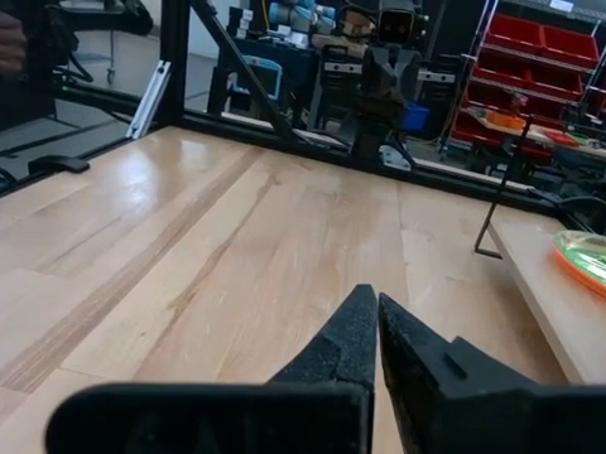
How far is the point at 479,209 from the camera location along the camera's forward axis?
66.2 centimetres

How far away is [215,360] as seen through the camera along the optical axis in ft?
0.932

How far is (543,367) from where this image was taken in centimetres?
33.5

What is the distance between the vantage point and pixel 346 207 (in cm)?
56.8

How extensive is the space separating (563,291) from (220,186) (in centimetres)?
41.7

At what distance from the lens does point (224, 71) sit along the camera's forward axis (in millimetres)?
790

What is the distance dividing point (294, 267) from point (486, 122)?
286.5 centimetres

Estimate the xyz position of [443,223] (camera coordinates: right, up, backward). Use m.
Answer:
(0.205, 0.005, -0.581)

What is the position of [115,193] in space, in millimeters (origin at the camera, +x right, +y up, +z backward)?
(-212, 38, -479)

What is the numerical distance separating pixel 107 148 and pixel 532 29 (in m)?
4.283

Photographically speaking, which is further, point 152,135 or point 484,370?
point 152,135

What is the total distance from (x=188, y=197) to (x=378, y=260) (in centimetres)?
23.9

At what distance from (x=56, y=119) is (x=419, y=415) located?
4033 mm

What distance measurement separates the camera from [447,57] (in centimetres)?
51.6

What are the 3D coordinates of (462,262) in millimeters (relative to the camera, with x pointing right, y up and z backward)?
(193, -43, -482)

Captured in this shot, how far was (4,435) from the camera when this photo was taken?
0.710 ft

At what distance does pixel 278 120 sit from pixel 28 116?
325.4 centimetres

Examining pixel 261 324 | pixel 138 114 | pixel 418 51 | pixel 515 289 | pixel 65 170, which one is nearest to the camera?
pixel 261 324

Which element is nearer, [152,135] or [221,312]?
[221,312]

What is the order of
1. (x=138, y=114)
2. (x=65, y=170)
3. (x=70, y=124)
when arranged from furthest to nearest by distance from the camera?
(x=70, y=124)
(x=138, y=114)
(x=65, y=170)

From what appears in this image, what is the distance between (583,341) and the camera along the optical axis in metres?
0.300

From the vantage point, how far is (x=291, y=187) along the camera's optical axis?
0.597m

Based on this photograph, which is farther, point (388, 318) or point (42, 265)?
point (42, 265)
